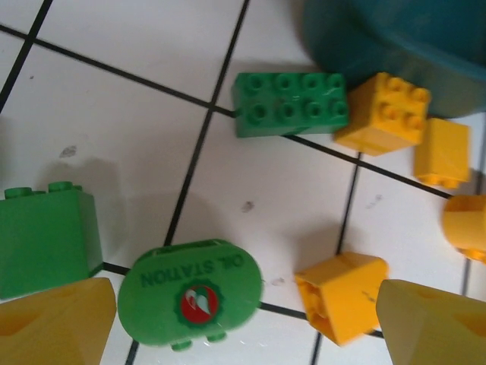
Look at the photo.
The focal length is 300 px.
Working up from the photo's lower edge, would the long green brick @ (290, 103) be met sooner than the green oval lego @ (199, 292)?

no

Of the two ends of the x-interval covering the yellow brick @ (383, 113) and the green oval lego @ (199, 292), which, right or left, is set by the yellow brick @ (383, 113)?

right

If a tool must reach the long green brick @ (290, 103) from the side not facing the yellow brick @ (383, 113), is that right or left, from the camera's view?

left

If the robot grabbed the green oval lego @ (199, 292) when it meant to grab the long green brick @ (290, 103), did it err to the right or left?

left

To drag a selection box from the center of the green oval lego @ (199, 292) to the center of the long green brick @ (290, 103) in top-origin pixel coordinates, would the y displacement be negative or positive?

negative

